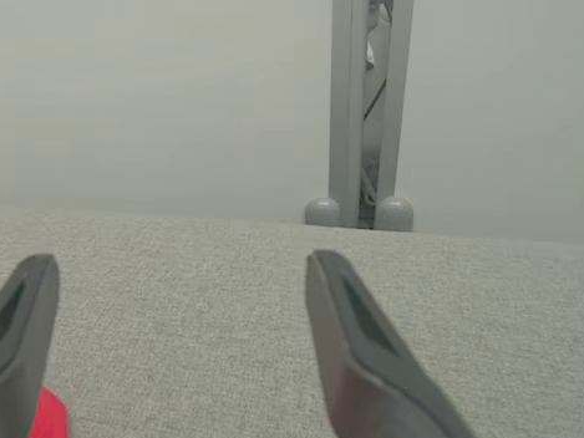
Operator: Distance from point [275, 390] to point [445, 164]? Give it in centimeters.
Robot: 44.9 centimeters
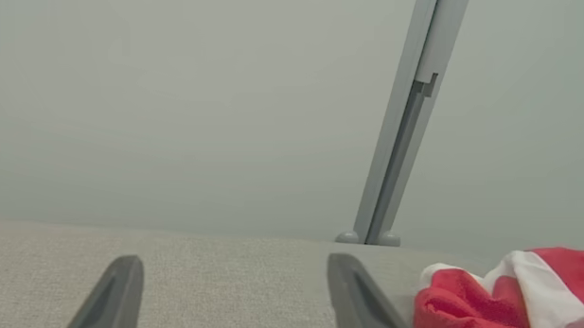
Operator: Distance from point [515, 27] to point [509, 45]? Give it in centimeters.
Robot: 2.4 centimeters
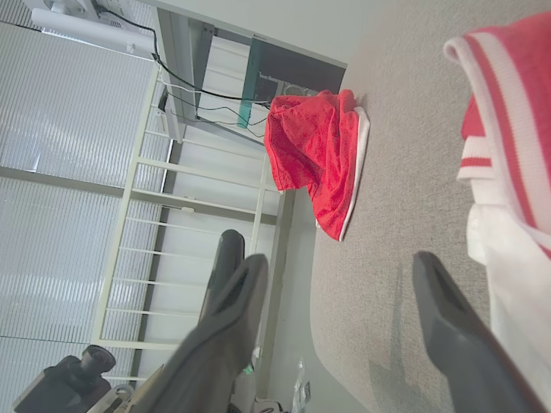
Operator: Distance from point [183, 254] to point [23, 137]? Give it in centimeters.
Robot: 96.4 centimeters
